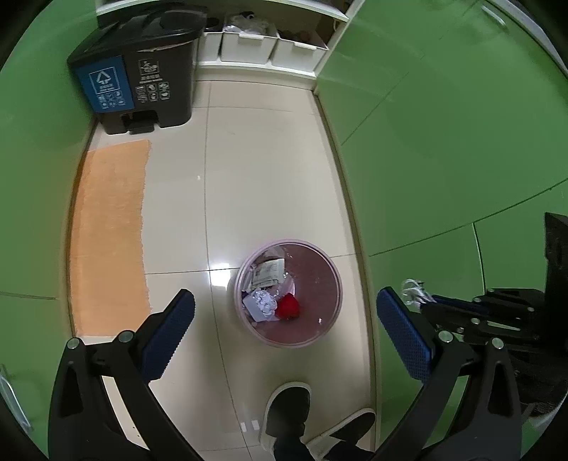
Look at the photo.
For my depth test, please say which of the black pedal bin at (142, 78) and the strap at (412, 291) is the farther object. the black pedal bin
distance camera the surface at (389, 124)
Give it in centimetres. 48.3 cm
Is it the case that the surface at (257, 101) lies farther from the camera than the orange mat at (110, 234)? yes
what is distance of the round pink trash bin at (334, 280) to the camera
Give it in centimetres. 43.1 cm
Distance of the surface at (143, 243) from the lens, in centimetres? 51.4 cm
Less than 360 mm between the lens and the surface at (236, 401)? no
